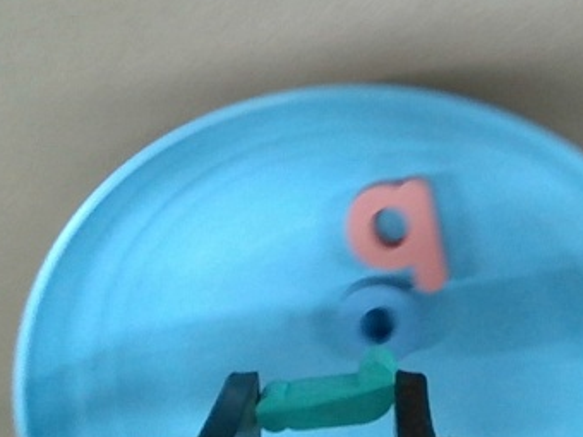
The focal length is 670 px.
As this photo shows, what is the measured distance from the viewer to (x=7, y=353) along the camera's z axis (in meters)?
0.233

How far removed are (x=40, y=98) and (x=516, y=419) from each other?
6.74 inches

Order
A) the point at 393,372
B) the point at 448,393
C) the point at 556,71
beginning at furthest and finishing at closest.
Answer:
the point at 448,393 → the point at 556,71 → the point at 393,372

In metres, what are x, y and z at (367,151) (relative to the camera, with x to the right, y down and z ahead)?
(0.021, -0.018, 0.181)

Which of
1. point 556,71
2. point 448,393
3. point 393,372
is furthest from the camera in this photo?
point 448,393

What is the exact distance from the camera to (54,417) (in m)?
0.213

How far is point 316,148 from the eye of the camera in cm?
18.3

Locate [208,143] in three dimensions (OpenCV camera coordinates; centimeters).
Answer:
(-2.2, -2.0, 18.1)

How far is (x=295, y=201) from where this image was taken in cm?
19.1

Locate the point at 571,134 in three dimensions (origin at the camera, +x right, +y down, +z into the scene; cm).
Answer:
(7.9, -2.4, 17.9)

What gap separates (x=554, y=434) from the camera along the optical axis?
7.74 inches

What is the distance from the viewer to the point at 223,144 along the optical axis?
18.2 cm

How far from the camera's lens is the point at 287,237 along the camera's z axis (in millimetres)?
196

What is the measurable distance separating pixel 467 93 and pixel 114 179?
9.9 centimetres

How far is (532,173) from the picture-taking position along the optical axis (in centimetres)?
17.0

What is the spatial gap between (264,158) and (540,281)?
85 millimetres

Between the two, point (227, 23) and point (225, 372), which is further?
point (225, 372)

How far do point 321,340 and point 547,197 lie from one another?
0.079 m

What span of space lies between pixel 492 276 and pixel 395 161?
4.4cm

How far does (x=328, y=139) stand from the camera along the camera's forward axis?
18.0 centimetres

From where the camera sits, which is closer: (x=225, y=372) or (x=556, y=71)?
(x=556, y=71)

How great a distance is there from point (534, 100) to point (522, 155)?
0.021 meters
